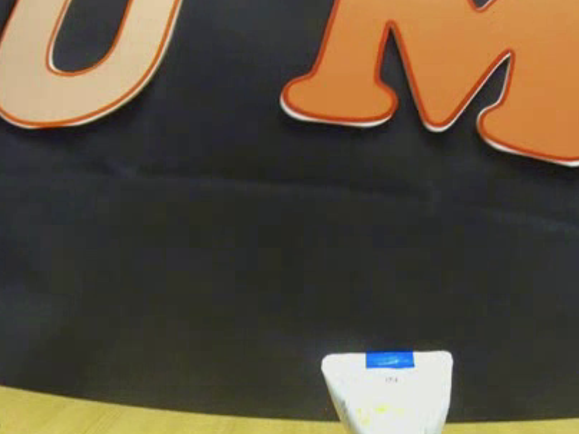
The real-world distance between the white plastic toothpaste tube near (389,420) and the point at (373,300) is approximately 0.37 m.
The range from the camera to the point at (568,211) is 0.47 m.
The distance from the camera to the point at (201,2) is 0.45 m.
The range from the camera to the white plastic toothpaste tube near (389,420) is 0.13 m.
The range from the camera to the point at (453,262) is 0.48 m.
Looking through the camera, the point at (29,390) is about 0.51 m away.
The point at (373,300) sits 0.49 m from the camera.
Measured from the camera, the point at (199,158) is 0.47 m away.
